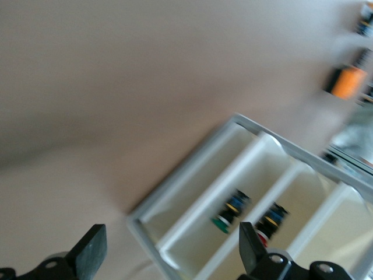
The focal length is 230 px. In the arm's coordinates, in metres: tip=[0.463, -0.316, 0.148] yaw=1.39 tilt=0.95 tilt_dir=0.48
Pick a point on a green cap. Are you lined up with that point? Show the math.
Green cap: pixel (227, 217)
Where the gripper would land if lowered vertically: (85, 124)
Error right in the image ~ 0.133 m
Error up in the image ~ -0.215 m
Image right, in the arm's axes = (cos(yaw), sin(yaw)) = (cos(1.39), sin(1.39)) = (0.180, 0.984)
Image up, in the arm's axes = (-sin(yaw), cos(yaw)) = (-0.984, 0.180)
Move = error right * image right + error up * image up = 0.133 * (0.180, 0.984) + (-0.215) * (-0.984, 0.180) = (0.235, 0.092) m
New position = tip + move = (0.463, -0.316) + (0.235, 0.092) = (0.698, -0.224) m
Distance to move = sqrt(0.235**2 + 0.092**2) = 0.252 m
Lined up (within 0.02 m)? 0.252 >= 0.02, so no
